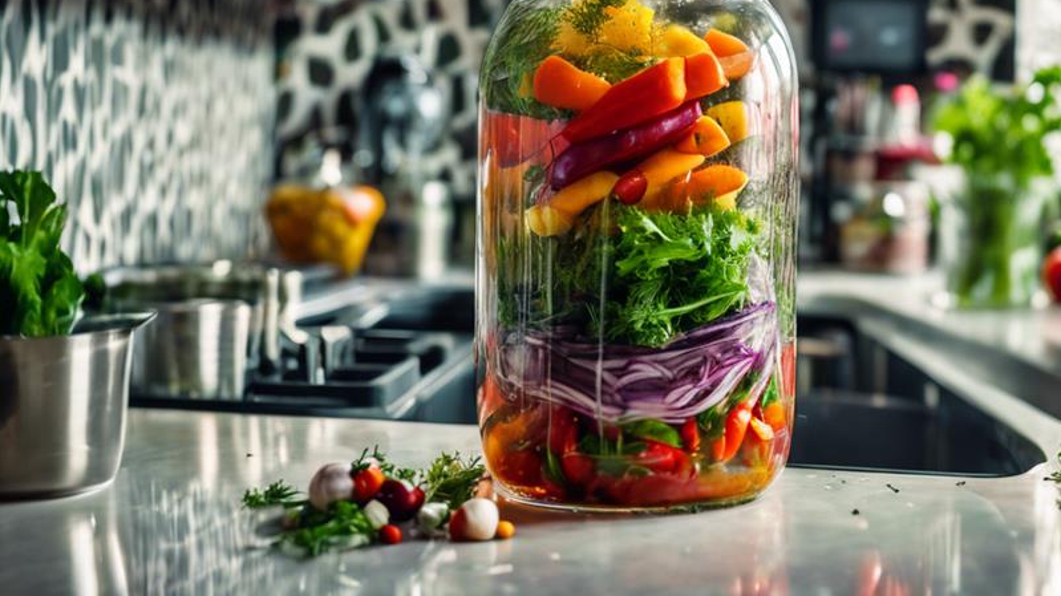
**how far apart the green herb bunch seen at (x=1005, y=126) and the red chili pepper seen at (x=631, y=101)
In m, please. A rough figure will do. Number only.**
0.79

**Of the two, the green herb bunch seen at (x=1005, y=126) and the red chili pepper seen at (x=631, y=101), which one is farther back?**
green herb bunch

